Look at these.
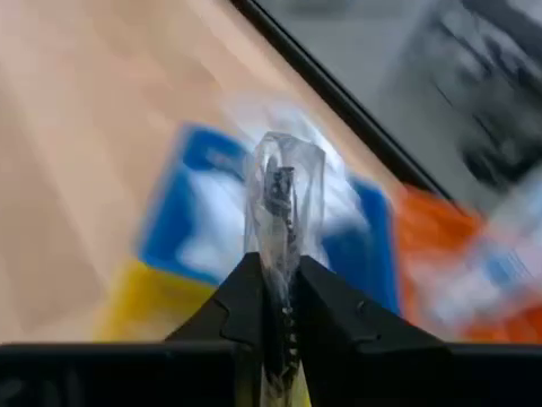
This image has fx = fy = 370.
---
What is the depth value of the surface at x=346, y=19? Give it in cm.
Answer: 263.4 centimetres
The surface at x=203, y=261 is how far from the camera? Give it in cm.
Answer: 21.2 centimetres
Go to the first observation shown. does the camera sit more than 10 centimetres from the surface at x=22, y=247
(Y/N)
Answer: Y
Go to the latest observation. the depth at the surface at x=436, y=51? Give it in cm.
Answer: 248.8 centimetres
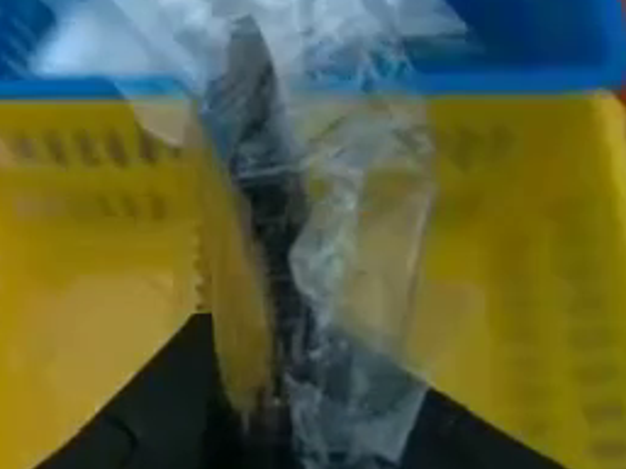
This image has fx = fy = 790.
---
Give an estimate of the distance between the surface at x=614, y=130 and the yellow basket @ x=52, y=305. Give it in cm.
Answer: 13.5 centimetres
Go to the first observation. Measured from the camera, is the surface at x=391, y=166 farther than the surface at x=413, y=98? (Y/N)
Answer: N
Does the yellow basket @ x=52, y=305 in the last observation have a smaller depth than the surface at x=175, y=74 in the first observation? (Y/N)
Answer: Y
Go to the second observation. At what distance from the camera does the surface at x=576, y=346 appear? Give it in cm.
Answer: 16.8 centimetres
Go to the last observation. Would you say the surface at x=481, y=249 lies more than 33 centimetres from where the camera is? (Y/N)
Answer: N
